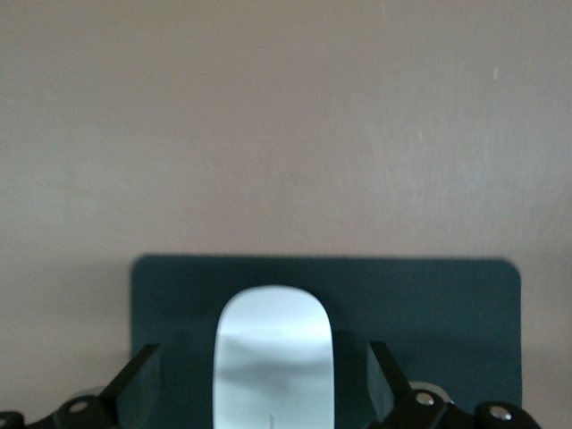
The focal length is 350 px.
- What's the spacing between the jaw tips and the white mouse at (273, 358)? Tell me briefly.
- Around 0.006 m to the white mouse at (273, 358).
